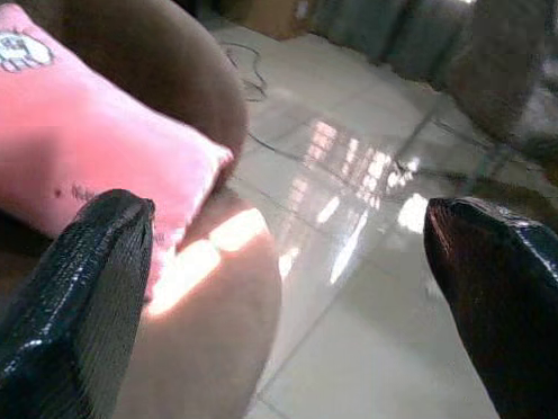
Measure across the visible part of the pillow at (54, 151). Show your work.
True size ~ 20.6 cm
Opposite edges: (15, 217), (100, 76)
Size in pixels = sqrt((100 - 15)**2 + (217 - 76)**2) = 165 px
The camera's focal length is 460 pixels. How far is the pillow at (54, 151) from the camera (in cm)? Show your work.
Depth = focal length * true size / size in pixels = 460 * 20.6 / 165 = 57.4 cm
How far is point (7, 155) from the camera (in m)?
0.525
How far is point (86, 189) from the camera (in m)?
0.532
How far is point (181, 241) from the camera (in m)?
0.614
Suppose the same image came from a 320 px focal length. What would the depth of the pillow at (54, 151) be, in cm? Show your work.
Depth = focal length * true size / size in pixels = 320 * 20.6 / 165 = 40.0 cm
